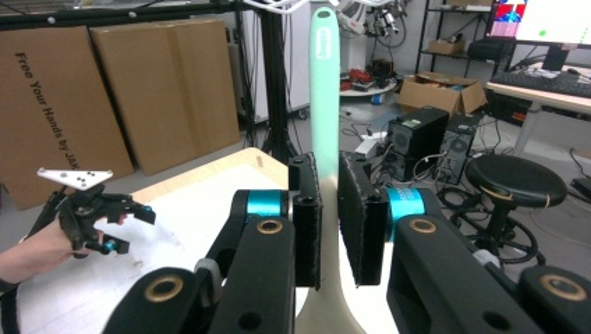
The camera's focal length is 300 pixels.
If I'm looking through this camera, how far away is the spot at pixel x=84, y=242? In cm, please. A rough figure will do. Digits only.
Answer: 44
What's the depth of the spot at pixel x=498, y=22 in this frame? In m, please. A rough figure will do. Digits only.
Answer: 1.40
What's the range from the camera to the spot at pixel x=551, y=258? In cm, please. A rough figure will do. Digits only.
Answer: 129
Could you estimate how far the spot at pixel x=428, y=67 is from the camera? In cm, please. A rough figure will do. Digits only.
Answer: 299
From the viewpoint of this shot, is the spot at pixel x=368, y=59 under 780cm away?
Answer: Yes.
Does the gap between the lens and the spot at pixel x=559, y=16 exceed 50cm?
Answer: Yes.
